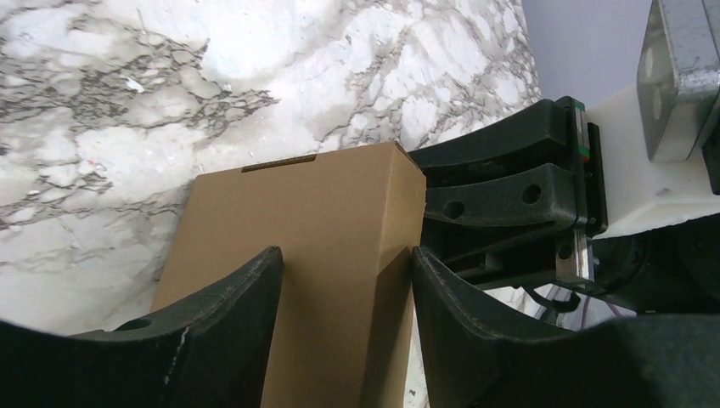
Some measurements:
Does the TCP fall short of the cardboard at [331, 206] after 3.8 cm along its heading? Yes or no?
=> No
